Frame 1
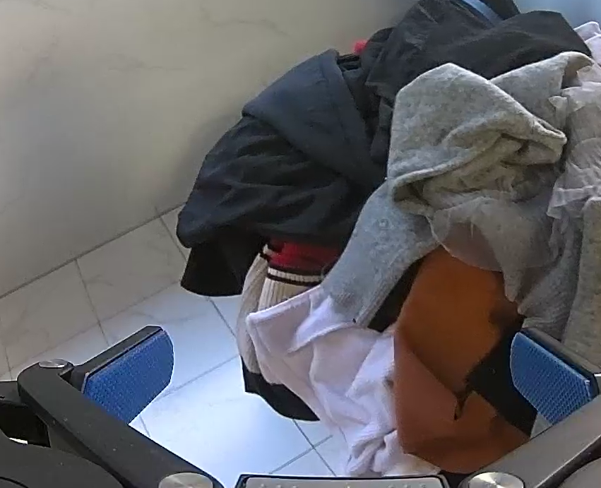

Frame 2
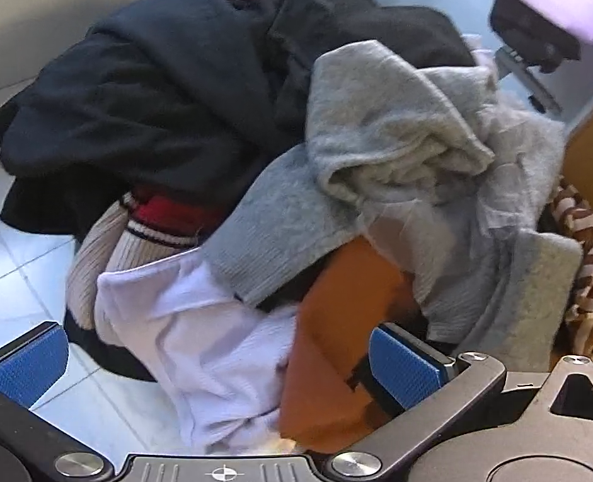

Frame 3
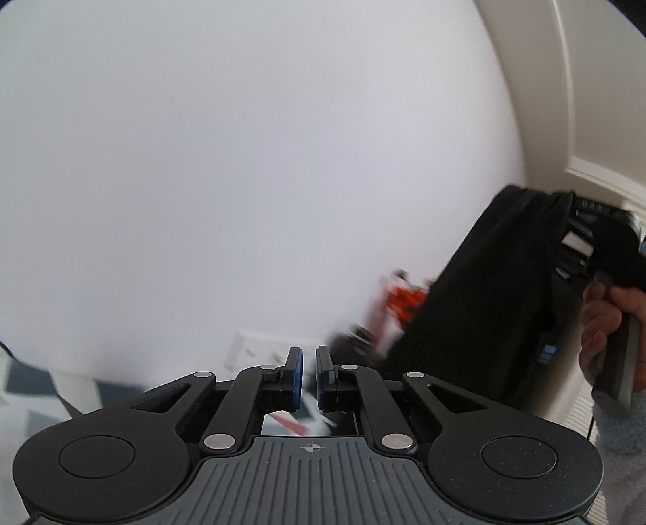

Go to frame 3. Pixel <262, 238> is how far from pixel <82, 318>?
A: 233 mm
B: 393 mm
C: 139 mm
B: 393 mm
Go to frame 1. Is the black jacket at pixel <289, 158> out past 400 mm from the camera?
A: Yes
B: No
A: Yes
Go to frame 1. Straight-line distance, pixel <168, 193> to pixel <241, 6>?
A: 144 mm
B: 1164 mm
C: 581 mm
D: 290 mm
C: 581 mm
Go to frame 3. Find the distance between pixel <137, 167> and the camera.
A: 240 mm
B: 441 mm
B: 441 mm
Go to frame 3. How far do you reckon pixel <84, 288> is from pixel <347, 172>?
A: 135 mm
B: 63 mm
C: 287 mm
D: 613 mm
D: 613 mm
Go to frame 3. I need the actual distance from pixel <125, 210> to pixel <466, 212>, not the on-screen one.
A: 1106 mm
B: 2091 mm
A: 1106 mm
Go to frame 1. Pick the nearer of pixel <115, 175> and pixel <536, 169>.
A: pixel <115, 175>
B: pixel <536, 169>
B: pixel <536, 169>
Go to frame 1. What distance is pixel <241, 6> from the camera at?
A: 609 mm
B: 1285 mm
B: 1285 mm
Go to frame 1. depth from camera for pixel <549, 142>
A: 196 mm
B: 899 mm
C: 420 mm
C: 420 mm
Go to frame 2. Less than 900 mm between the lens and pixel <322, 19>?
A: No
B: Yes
B: Yes
